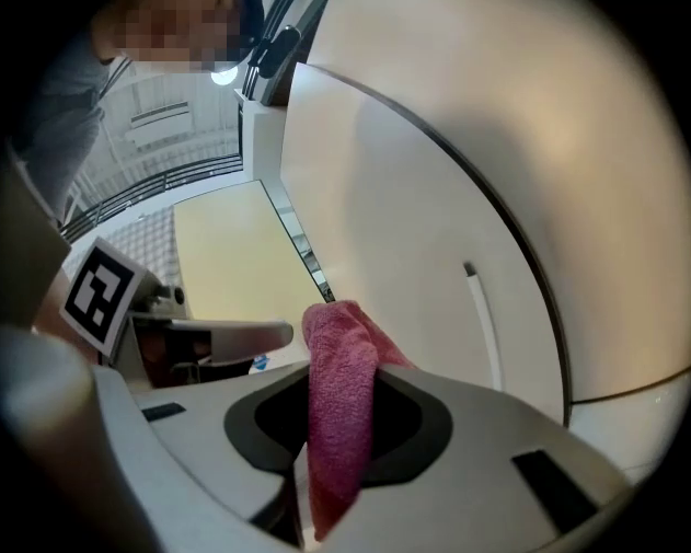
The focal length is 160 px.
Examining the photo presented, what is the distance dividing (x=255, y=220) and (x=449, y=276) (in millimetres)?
1097

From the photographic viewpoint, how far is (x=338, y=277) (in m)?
0.82

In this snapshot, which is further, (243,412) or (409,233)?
(409,233)

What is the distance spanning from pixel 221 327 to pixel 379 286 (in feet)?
1.69

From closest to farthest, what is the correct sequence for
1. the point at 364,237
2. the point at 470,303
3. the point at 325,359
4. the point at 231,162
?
the point at 325,359
the point at 470,303
the point at 364,237
the point at 231,162

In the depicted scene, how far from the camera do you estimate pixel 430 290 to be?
15.34 inches

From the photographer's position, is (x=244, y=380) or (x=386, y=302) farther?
(x=386, y=302)

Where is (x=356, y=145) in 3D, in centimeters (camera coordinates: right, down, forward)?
(3.5, -41.3, 43.6)

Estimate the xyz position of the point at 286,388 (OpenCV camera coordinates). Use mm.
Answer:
(-27, 51, 65)

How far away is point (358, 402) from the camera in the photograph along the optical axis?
0.07 meters

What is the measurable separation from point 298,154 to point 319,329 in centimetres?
104.8

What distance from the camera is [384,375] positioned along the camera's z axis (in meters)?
0.08

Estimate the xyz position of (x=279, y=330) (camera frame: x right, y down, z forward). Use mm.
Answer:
(-57, 47, 134)

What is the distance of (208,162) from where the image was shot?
2.08 m

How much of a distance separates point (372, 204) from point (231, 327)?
1.561ft

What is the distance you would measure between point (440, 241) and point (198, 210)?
137.0 cm

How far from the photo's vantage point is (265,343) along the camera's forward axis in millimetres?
119

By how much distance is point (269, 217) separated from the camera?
1009mm

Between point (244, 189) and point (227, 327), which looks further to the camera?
point (244, 189)

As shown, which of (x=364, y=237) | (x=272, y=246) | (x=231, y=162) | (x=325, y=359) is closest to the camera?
(x=325, y=359)

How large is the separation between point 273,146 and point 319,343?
2.17 metres

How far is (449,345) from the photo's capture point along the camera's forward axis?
1.239ft

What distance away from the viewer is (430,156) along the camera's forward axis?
0.909ft
